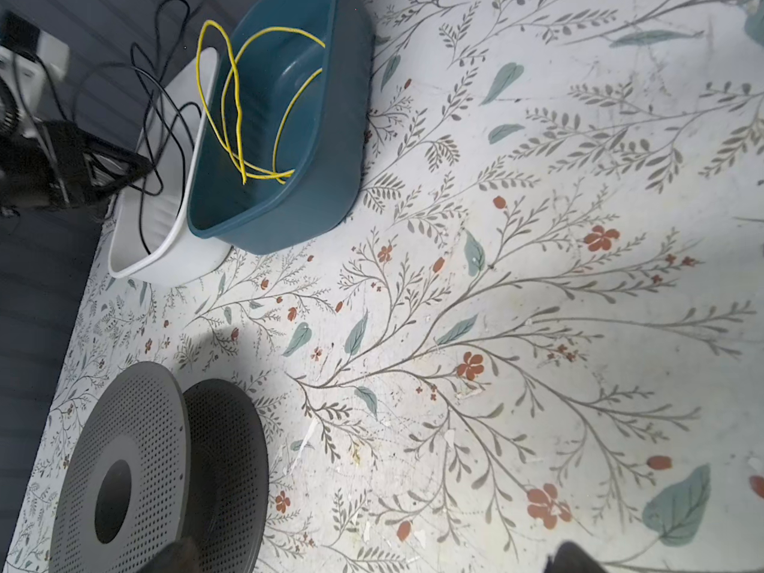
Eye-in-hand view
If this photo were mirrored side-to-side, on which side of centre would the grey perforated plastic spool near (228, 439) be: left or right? Right
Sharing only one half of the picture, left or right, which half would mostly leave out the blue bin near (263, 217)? Right
